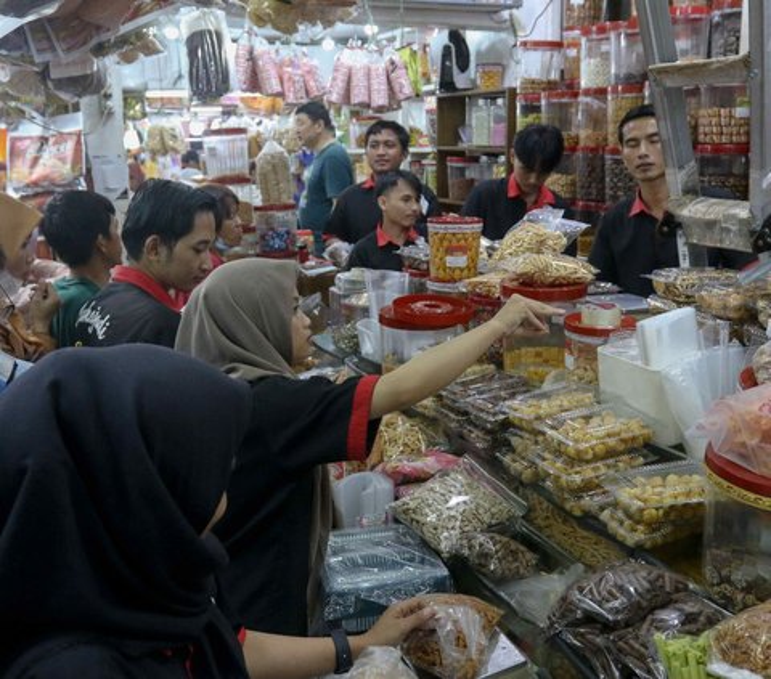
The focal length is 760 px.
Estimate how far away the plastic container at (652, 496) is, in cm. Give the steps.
Edge pixels: (613, 501), (705, 487)
Physical size ≈ 17.7 cm
Apparent size = √((705 - 613)² + (501 - 487)²) = 93 px
Depth = focal length · physical size / apparent size = 760 · 17.7 / 93 = 144.6 cm
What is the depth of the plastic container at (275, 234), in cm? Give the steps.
Edge pixels: (275, 204), (275, 258)
Physical size ≈ 34.5 cm
Apparent size = 258 - 204 = 54 px
Depth = focal length · physical size / apparent size = 760 · 34.5 / 54 = 485.6 cm
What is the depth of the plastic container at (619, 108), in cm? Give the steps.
Edge pixels: (615, 84), (615, 147)
Physical size ≈ 36.2 cm
Apparent size = 147 - 84 = 63 px
Depth = focal length · physical size / apparent size = 760 · 36.2 / 63 = 436.7 cm
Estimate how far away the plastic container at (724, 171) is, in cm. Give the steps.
Edge pixels: (721, 143), (721, 197)
Physical size ≈ 26.2 cm
Apparent size = 197 - 143 = 54 px
Depth = focal length · physical size / apparent size = 760 · 26.2 / 54 = 368.7 cm
